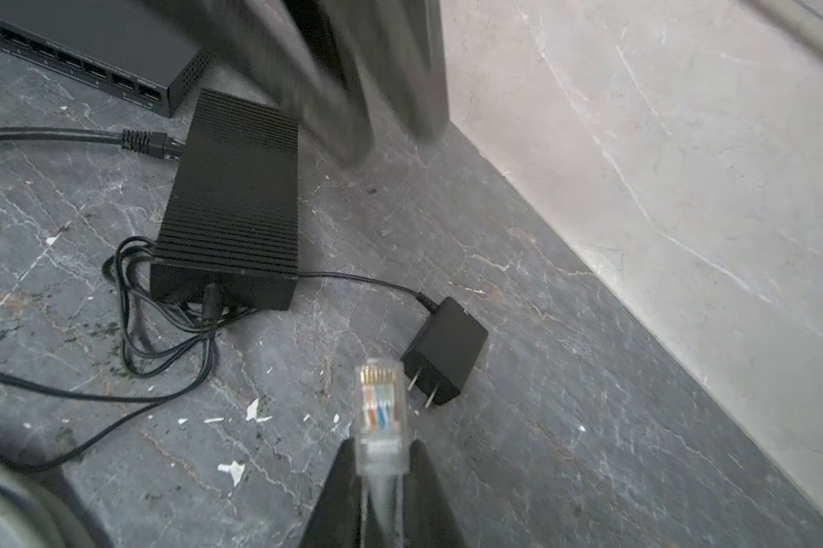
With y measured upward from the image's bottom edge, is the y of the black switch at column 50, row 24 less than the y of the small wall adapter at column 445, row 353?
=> No.
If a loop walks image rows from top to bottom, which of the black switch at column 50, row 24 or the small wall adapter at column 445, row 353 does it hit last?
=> The small wall adapter.
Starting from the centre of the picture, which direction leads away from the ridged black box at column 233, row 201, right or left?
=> Right.
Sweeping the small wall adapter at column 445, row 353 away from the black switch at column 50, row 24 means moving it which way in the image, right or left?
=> Right.
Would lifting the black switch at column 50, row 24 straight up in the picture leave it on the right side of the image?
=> No.
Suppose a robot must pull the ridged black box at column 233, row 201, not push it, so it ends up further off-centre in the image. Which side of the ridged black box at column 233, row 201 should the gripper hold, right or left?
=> Left.
